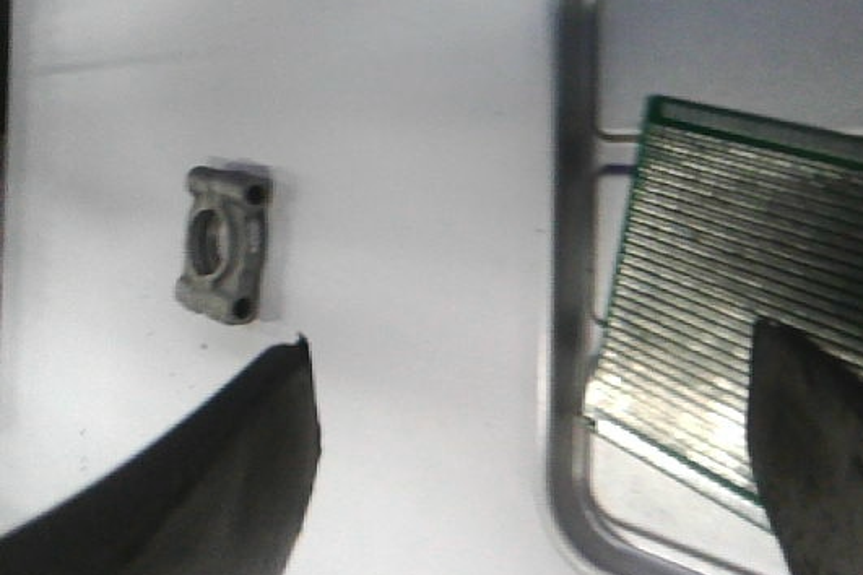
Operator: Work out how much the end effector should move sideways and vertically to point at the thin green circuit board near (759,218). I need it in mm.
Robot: 47 to the right and 5 up
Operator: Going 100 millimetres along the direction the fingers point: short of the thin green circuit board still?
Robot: nope
